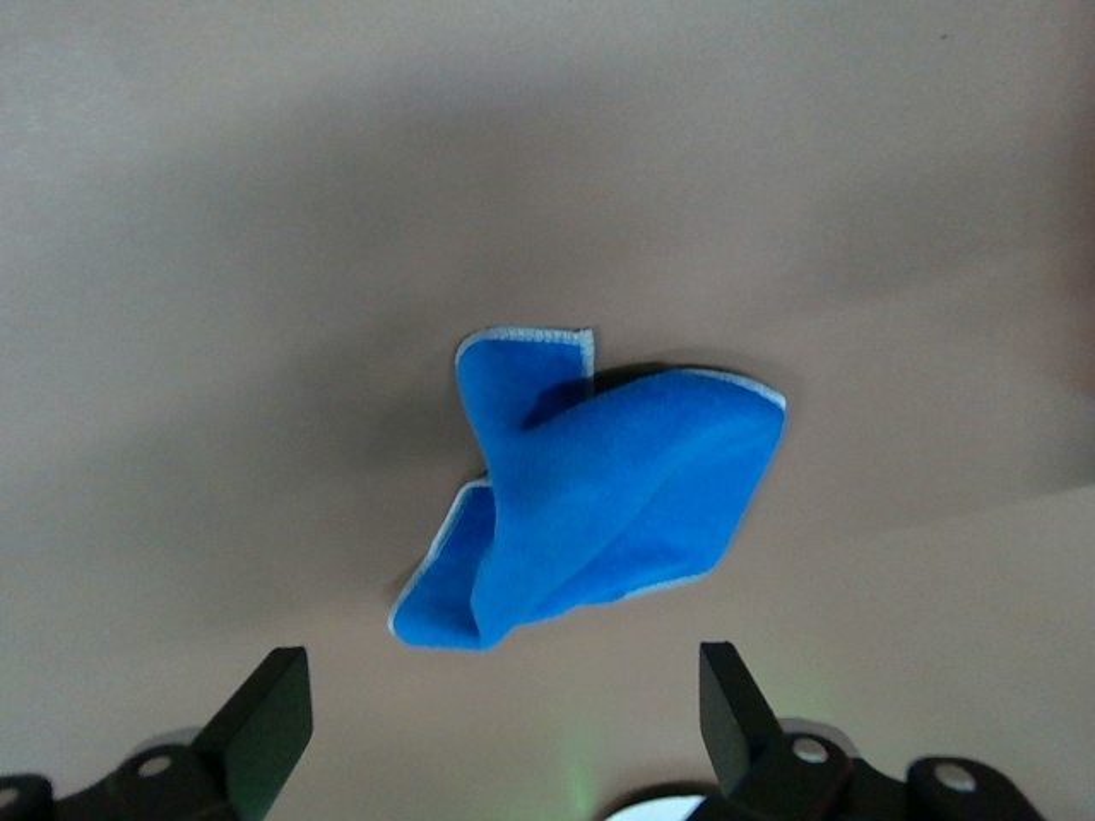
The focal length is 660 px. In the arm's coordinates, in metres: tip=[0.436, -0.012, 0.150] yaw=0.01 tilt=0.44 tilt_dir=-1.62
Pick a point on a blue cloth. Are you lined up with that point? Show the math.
Blue cloth: at (591, 507)
Spot straight below the gripper: (531, 369)
Offset right in the image ≈ 0.026 m
Offset up in the image ≈ -0.055 m
Image right, in the arm's axes = (cos(yaw), sin(yaw)) = (cos(0.01), sin(0.01)) = (1.000, 0.010)
Image up, in the arm's axes = (-sin(yaw), cos(yaw)) = (-0.010, 1.000)
Move = offset right · image right + offset up · image up = 0.026 · (1.000, 0.010) + (-0.055) · (-0.010, 1.000) = (0.027, -0.055) m
Target = tip + move = (0.436, -0.012) + (0.027, -0.055) = (0.463, -0.067) m
Distance to move = √(0.027² + (-0.055)²) = 0.061 m
Lined up (within 0.02 m)? 0.061 ≥ 0.02, so no
